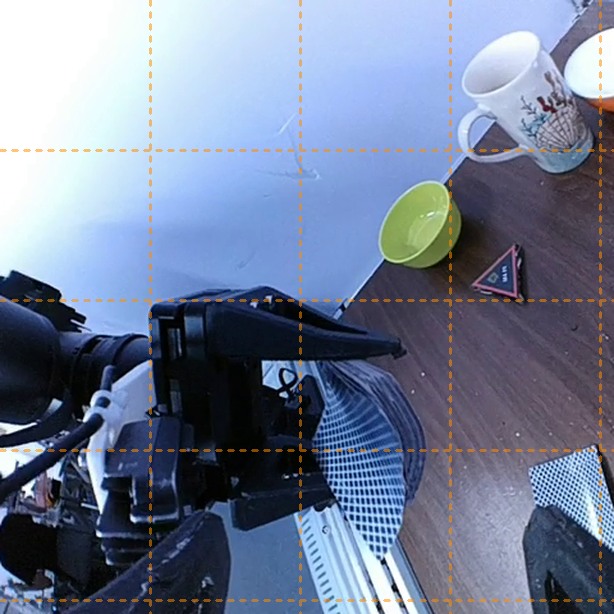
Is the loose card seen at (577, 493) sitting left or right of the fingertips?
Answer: right
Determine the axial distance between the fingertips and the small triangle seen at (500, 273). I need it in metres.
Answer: 0.349
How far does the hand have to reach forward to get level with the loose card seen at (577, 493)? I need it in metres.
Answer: 0.148
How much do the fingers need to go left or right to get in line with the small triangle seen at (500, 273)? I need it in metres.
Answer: right: 0.134
